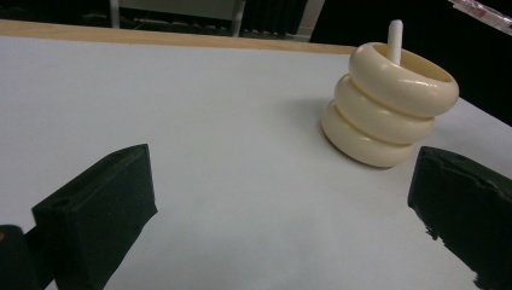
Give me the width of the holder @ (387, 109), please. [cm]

13.2

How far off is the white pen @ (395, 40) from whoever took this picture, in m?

0.261

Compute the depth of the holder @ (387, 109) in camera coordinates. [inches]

9.2

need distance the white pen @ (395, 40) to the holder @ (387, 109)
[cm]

8.1

